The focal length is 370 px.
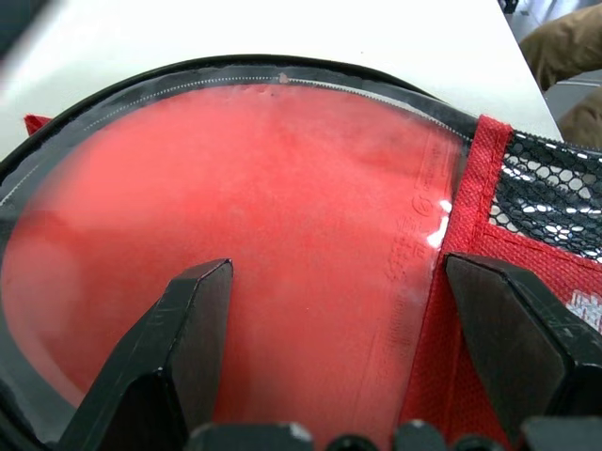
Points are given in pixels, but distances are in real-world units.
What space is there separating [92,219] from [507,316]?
0.394 feet

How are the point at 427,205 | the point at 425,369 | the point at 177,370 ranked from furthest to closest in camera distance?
the point at 427,205, the point at 425,369, the point at 177,370

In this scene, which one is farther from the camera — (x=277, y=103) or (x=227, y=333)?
(x=277, y=103)

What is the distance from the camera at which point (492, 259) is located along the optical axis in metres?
0.090

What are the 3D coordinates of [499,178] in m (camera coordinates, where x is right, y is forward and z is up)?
(0.064, 0.119, 0.016)

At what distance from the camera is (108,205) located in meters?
0.122

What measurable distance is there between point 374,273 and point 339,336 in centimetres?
2.2

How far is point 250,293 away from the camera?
4.22 inches

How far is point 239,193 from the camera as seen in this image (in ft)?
0.421

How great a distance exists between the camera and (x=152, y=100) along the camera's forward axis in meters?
0.148

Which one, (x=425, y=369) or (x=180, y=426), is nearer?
(x=180, y=426)

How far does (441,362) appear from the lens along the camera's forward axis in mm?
94

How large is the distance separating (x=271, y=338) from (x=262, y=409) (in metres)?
0.018

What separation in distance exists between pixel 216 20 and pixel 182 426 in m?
0.236

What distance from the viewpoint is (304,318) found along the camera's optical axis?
104 millimetres

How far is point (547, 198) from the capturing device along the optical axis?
0.378 feet

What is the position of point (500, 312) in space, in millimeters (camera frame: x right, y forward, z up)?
(42, 77, -18)

